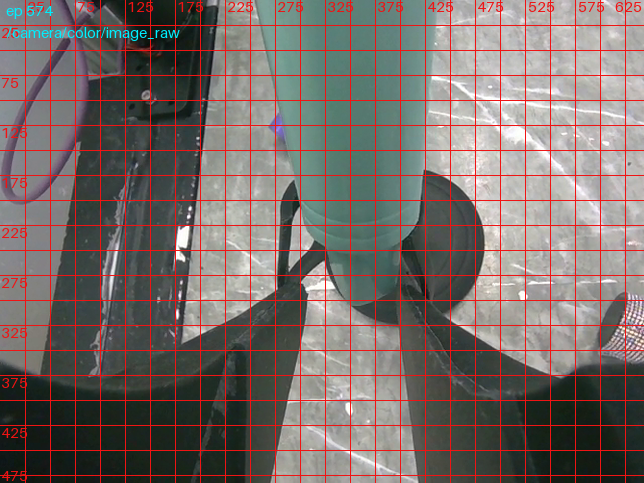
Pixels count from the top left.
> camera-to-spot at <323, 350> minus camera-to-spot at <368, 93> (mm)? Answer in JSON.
{"estimate_mm": 228}
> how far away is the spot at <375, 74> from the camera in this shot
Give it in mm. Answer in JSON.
{"estimate_mm": 87}
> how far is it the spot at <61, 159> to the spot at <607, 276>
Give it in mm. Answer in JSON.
{"estimate_mm": 466}
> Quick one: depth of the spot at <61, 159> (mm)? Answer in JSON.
{"estimate_mm": 424}
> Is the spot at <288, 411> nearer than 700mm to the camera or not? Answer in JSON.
{"estimate": true}
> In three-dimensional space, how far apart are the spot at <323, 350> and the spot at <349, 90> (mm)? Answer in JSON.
{"estimate_mm": 254}
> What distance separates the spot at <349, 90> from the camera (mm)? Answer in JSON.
{"estimate_mm": 89}
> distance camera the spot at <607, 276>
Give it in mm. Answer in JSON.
{"estimate_mm": 276}
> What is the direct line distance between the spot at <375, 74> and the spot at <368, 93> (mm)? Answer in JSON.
{"estimate_mm": 4}
